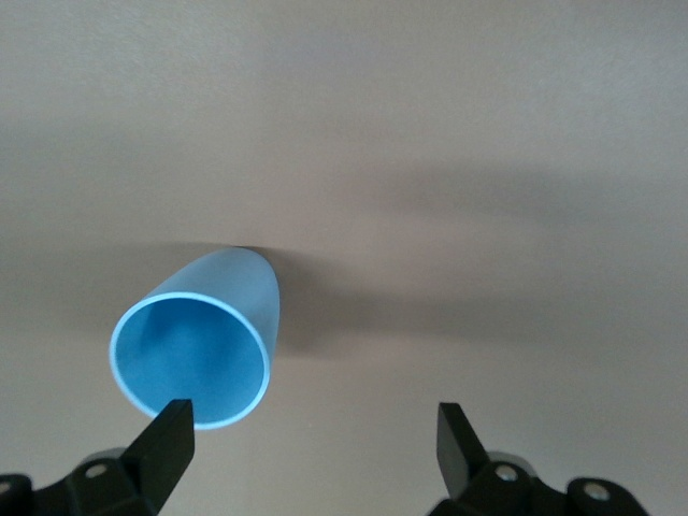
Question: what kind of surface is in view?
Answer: It's a plain, smooth, greyish-beige surface with soft shadows on it.

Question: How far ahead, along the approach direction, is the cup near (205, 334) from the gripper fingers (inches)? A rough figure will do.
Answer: roughly 5 inches

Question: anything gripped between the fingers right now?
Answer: no, nothing gripped

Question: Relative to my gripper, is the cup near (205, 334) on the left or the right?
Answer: left

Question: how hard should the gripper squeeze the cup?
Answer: gently, so it doesn't deform

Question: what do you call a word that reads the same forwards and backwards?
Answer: a palindrome

